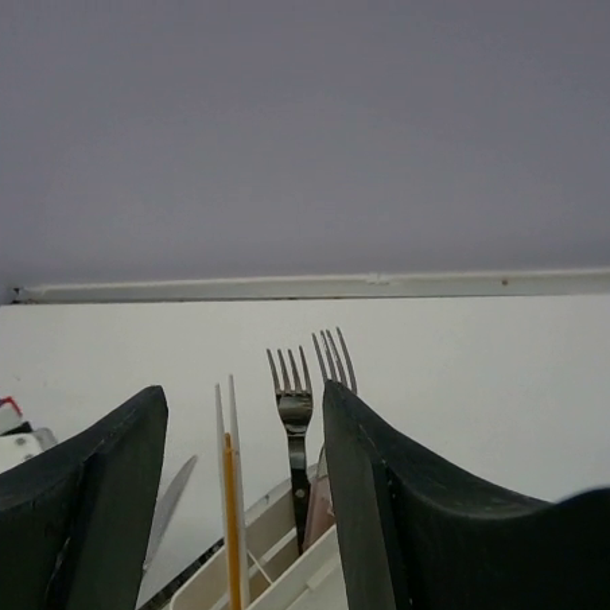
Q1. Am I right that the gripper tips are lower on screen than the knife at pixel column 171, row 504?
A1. no

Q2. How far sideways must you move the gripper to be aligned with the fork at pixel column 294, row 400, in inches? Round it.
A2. 1 inch to the right

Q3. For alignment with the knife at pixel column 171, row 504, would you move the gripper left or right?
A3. left

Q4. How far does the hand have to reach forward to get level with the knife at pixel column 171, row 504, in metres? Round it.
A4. 0.13 metres

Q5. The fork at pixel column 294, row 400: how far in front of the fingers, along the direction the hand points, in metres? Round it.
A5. 0.10 metres

